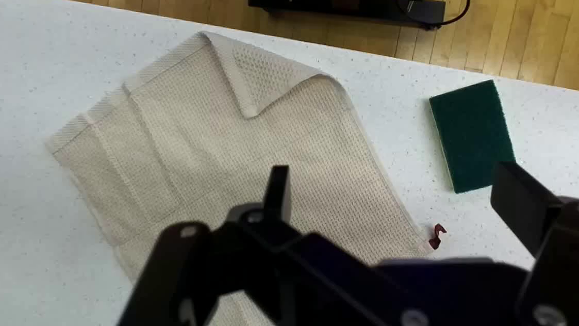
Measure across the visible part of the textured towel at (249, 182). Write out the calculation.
Real size: about 33.2 cm
Edge pixels: (120, 262), (356, 116)
Size in pixels = sqrt((356 - 120)^2 + (262 - 116)^2) = 278 px
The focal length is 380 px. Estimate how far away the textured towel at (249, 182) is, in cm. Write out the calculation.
Depth = focal length * real size / size in pixels = 380 * 33.2 / 278 = 45.4 cm
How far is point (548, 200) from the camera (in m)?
0.121
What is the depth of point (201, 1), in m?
1.280
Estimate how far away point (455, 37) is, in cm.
123.0
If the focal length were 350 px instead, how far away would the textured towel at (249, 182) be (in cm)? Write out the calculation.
Depth = focal length * real size / size in pixels = 350 * 33.2 / 278 = 41.8 cm
